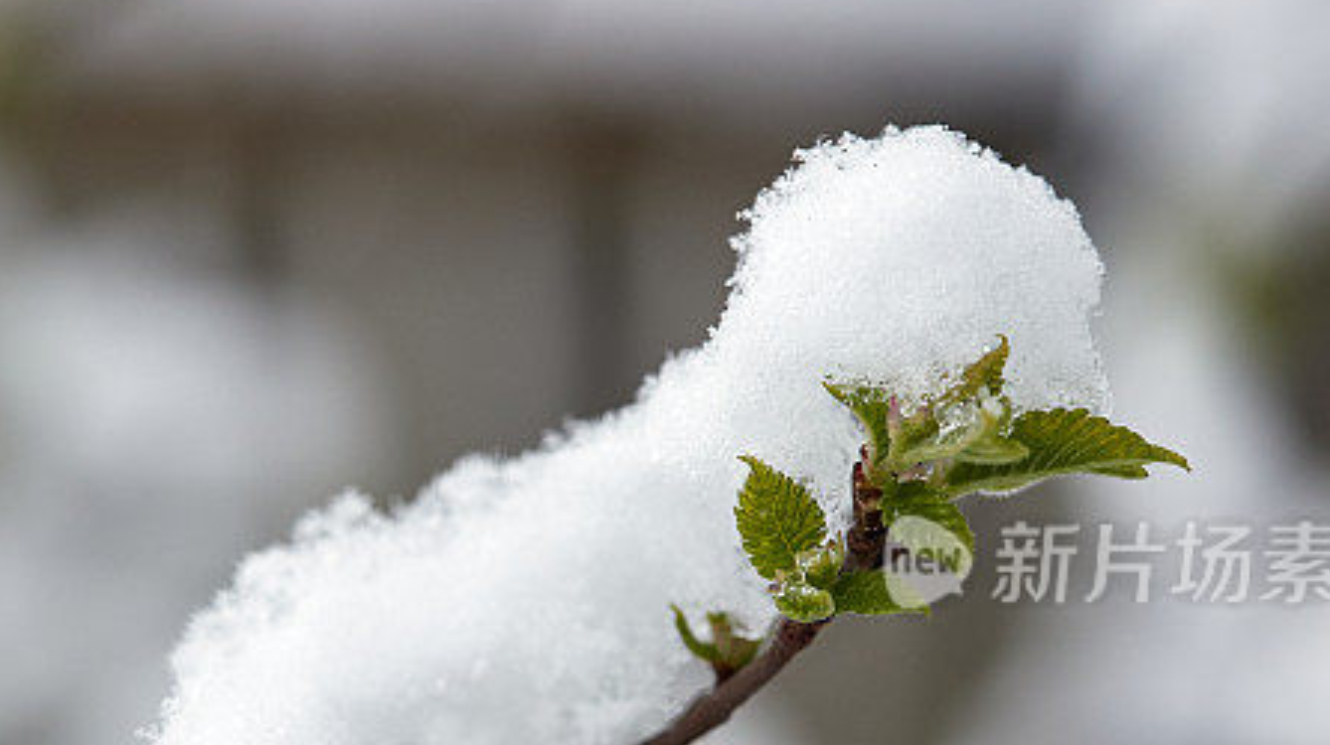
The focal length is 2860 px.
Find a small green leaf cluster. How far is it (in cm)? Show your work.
Pixel: (916, 487)
Opposite edges: (678, 612), (1095, 415)
Apparent size = sqrt((1095 - 678)^2 + (612 - 415)^2) = 461 px
Real size ≈ 3.5 cm
Depth = focal length * real size / apparent size = 2860 * 3.5 / 461 = 21.7 cm
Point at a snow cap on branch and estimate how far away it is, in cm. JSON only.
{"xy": [577, 549], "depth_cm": 25.2}
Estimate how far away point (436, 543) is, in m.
0.27
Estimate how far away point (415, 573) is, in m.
0.26
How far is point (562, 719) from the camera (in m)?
0.25
